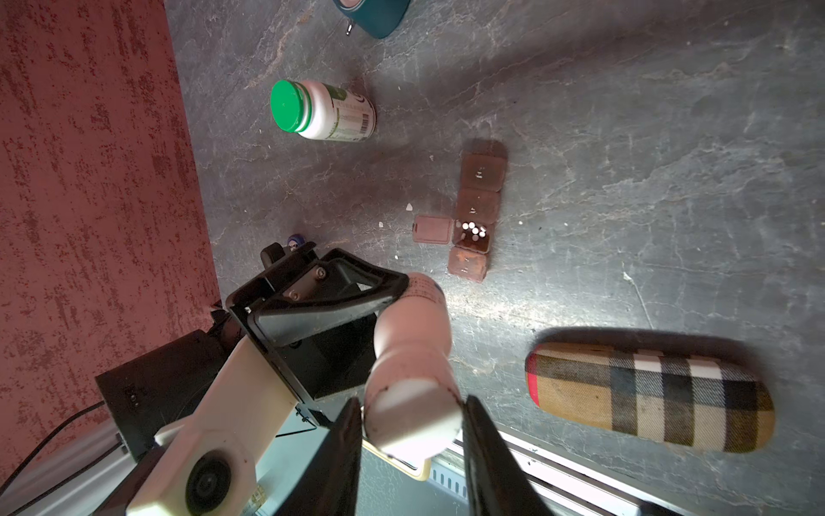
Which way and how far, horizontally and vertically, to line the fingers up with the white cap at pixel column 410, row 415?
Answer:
0.1 inches to the right; 0.2 inches up.
